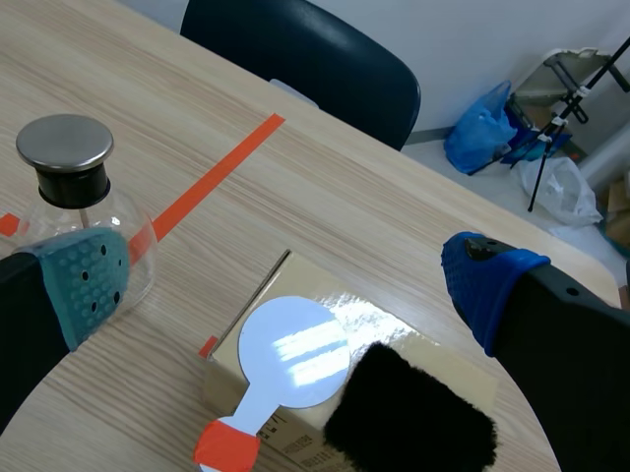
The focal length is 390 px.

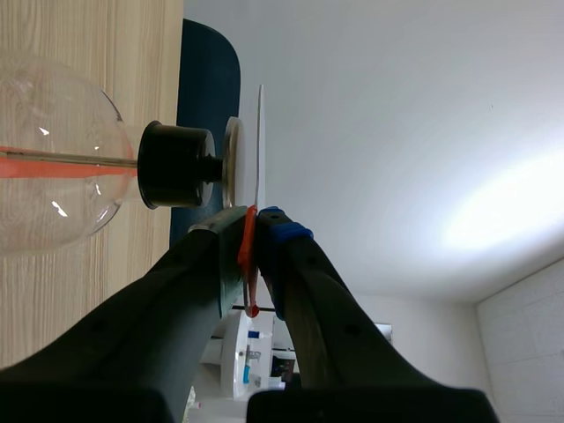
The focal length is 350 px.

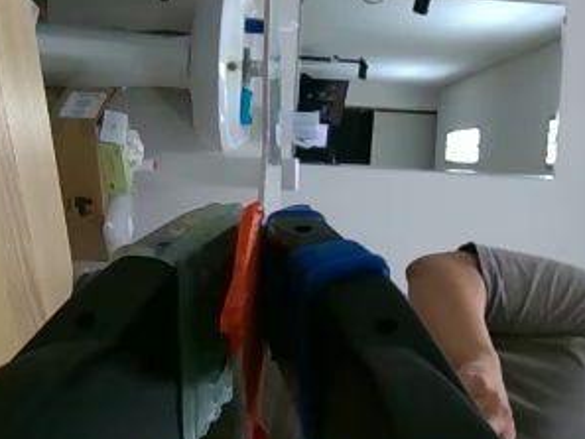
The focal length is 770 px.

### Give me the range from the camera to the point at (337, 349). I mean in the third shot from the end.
approx. 24.9 centimetres

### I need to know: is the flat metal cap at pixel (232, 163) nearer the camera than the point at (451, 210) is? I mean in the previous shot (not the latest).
yes

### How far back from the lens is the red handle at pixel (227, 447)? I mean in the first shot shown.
approx. 20.2 centimetres

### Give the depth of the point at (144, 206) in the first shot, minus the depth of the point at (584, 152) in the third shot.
-205.3 centimetres

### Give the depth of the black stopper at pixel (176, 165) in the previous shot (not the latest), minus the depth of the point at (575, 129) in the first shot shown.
-198.4 centimetres

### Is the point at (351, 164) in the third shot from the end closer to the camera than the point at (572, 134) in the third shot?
yes

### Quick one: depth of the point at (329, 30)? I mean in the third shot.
approx. 265.6 centimetres

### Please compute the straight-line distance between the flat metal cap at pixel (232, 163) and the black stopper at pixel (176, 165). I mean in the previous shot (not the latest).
approx. 2.4 centimetres

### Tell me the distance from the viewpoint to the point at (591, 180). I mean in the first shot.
approx. 198.3 centimetres

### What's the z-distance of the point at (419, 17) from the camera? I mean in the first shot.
approx. 128.2 centimetres

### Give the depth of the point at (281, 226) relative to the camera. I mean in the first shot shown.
approx. 43.6 centimetres

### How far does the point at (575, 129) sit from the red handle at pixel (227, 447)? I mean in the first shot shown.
approx. 251.8 centimetres

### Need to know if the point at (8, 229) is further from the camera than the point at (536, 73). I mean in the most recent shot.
no

